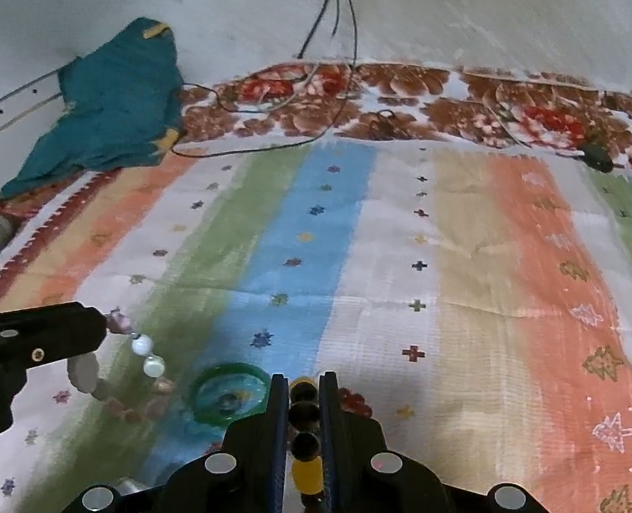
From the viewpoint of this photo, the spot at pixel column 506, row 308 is 36.3cm away.
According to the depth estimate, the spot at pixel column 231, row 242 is 50.7cm from the camera.
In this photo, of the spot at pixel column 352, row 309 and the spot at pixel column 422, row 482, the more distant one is the spot at pixel column 352, row 309.
